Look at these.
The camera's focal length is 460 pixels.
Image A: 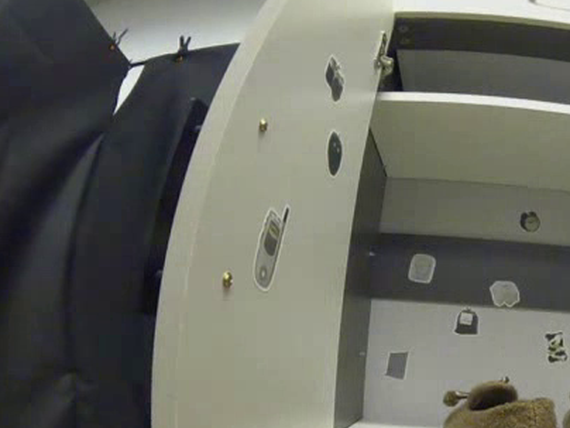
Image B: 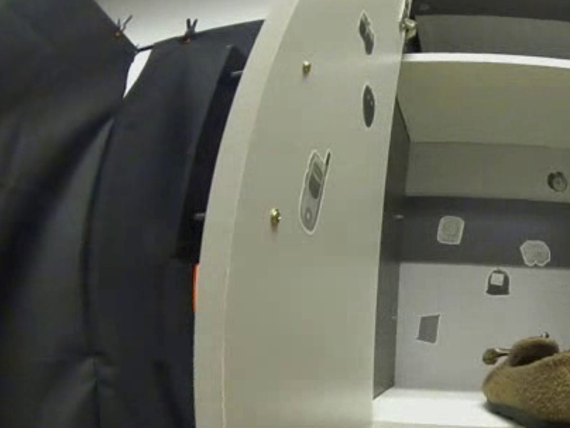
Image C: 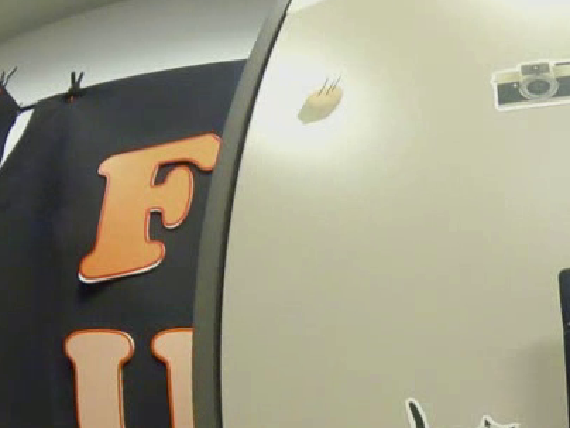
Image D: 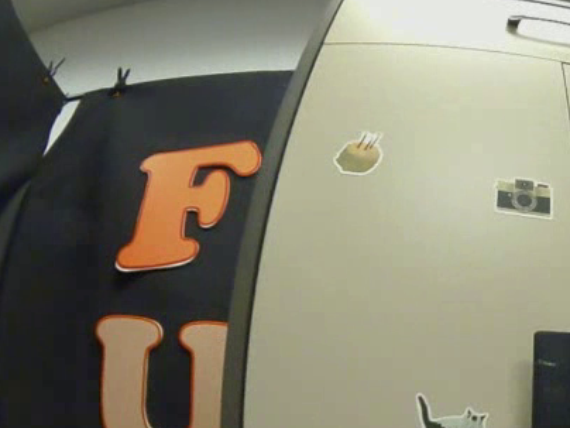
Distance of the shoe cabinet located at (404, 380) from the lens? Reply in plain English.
Roughly 30.8 cm from the viewpoint.
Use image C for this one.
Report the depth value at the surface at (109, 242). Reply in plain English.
80.5 cm, roughly.
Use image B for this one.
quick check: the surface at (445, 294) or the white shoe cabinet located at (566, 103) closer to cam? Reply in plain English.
Going with the white shoe cabinet located at (566, 103).
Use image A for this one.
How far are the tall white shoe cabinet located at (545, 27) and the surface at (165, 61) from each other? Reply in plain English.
They're about 101.1 cm apart.
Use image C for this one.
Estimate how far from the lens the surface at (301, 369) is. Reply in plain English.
The depth is 22.8 cm.
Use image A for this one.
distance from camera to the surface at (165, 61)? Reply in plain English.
It's roughly 122.5 cm from the lens.
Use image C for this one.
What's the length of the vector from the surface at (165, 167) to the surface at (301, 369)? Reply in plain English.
~70.6 cm
